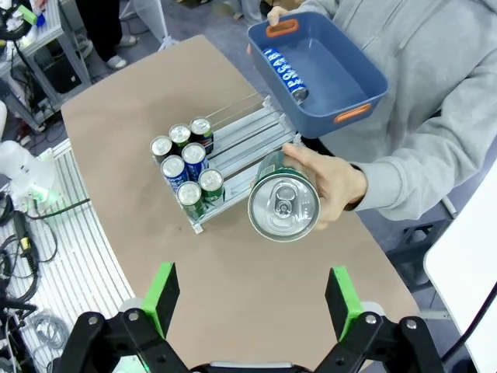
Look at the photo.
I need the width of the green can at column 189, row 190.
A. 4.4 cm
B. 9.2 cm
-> A.
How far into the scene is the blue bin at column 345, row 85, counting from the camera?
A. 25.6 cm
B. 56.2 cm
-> B.
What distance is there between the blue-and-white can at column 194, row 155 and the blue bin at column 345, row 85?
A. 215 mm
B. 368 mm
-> B.
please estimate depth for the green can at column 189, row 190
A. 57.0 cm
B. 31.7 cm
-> A.
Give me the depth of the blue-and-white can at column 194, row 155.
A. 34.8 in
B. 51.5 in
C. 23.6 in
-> C.
